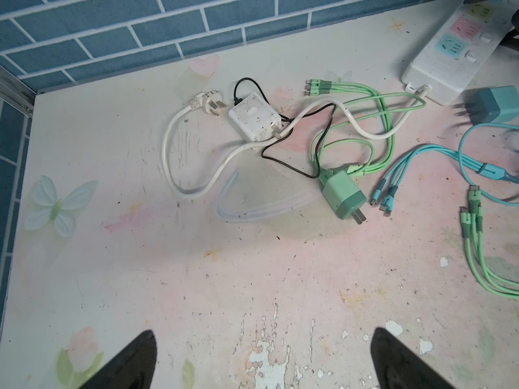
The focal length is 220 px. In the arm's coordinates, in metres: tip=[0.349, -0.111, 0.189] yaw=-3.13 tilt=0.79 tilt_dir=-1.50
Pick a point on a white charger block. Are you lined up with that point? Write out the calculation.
White charger block: pixel (253, 117)
Where the gripper would land, going straight down: (268, 308)
Error right in the image ≈ -0.017 m
Error up in the image ≈ 0.236 m
Image right, in the arm's axes = (cos(yaw), sin(yaw)) = (cos(-3.13), sin(-3.13)) = (-1.000, -0.012)
Image up, in the arm's axes = (-sin(yaw), cos(yaw)) = (0.012, -1.000)
Move = error right * image right + error up * image up = -0.017 * (-1.000, -0.012) + 0.236 * (0.012, -1.000) = (0.020, -0.236) m
Goal = tip + move = (0.349, -0.111) + (0.020, -0.236) = (0.369, -0.347) m
Length of the move = sqrt(0.020^2 + (-0.236)^2) = 0.237 m
Lined up (within 0.02 m)? 0.237 >= 0.02, so no
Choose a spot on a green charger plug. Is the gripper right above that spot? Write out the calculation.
Green charger plug: pixel (341, 197)
Where the gripper would land, going straight down: (268, 308)
Error right in the image ≈ 0.088 m
Error up in the image ≈ 0.116 m
Image right, in the arm's axes = (cos(yaw), sin(yaw)) = (cos(-3.13), sin(-3.13)) = (-1.000, -0.012)
Image up, in the arm's axes = (-sin(yaw), cos(yaw)) = (0.012, -1.000)
Move = error right * image right + error up * image up = 0.088 * (-1.000, -0.012) + 0.116 * (0.012, -1.000) = (-0.087, -0.117) m
Goal = tip + move = (0.349, -0.111) + (-0.087, -0.117) = (0.262, -0.228) m
Length of the move = sqrt((-0.087)^2 + (-0.117)^2) = 0.146 m
Lined up (within 0.02 m)? 0.146 >= 0.02, so no
